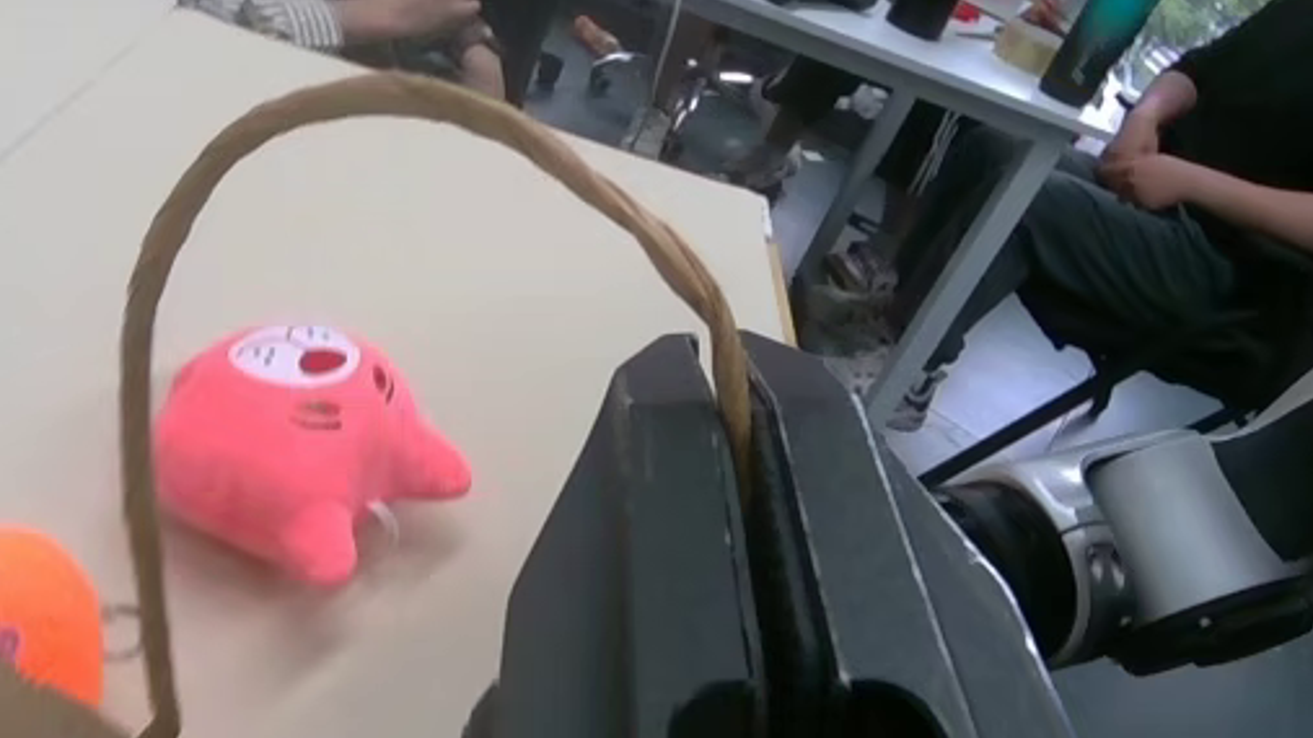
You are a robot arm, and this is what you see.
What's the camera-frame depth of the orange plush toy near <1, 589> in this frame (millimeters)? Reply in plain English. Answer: About 276 mm from the camera.
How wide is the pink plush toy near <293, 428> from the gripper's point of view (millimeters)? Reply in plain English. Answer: I'd estimate 87 mm.
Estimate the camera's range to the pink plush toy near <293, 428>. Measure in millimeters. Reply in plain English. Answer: Depth: 342 mm.
